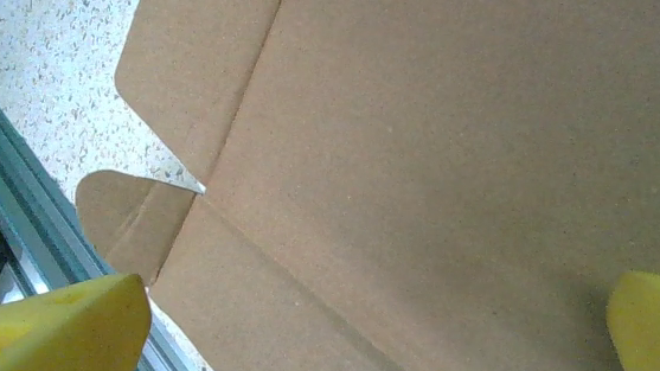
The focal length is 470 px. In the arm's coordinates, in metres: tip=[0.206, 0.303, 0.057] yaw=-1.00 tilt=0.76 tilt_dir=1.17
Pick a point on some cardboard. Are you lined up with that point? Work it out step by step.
Cardboard: at (482, 120)
Spot straight below the gripper: (452, 265)
Gap right in the image: about 0.011 m
Gap up in the image: about 0.042 m
Image right, in the arm's axes = (cos(yaw), sin(yaw)) = (cos(-1.00), sin(-1.00)) = (0.540, -0.841)
Image up, in the arm's axes = (-sin(yaw), cos(yaw)) = (0.841, 0.540)
Move = gap right * image right + gap up * image up = 0.011 * (0.540, -0.841) + 0.042 * (0.841, 0.540) = (0.041, 0.013) m
Target = tip + move = (0.206, 0.303) + (0.041, 0.013) = (0.247, 0.316) m
Length of the move = sqrt(0.041^2 + 0.013^2) = 0.043 m
Lined up (within 0.02 m)? 0.043 >= 0.02, so no
